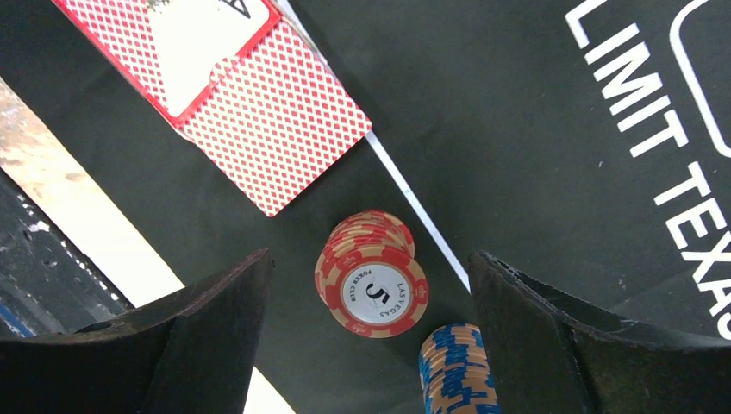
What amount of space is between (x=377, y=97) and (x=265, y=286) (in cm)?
9.4

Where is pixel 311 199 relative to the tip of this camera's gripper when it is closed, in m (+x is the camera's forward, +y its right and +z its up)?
(0.036, -0.028, 0.032)

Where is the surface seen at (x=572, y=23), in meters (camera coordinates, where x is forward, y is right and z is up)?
(0.152, 0.082, 0.078)

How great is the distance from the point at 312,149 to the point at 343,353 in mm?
118

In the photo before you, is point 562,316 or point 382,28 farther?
point 382,28

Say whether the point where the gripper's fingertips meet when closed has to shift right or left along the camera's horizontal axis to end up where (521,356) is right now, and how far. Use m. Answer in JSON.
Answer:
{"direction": "right", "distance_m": 0.041}

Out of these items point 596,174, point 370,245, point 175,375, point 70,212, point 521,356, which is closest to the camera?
point 175,375

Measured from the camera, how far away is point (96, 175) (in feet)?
0.617

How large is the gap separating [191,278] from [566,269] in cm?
19.6

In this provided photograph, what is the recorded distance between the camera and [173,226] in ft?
0.635

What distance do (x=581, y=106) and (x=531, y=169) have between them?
0.033 meters

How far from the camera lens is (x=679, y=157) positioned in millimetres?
165

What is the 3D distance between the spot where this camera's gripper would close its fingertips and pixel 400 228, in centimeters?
3.9

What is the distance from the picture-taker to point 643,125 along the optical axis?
0.162 metres

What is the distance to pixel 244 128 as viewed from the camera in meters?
0.157

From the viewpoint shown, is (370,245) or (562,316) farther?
(370,245)

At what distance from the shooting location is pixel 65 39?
169 millimetres

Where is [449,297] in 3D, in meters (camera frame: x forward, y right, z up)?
(0.194, 0.040, -0.045)

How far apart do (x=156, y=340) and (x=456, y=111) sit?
5.59 inches

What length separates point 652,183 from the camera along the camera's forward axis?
16.9 centimetres

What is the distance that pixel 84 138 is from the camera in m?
0.183

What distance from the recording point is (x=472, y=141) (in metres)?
0.170

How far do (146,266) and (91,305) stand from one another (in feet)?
0.143

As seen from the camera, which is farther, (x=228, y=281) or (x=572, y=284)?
(x=572, y=284)

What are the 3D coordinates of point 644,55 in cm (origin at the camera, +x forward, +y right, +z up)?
(15.4, 11.3, 6.5)

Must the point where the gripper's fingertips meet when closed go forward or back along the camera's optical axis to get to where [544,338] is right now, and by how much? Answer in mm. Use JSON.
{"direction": "back", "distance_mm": 62}

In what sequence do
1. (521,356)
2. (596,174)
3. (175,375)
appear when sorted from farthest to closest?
(596,174) > (521,356) > (175,375)
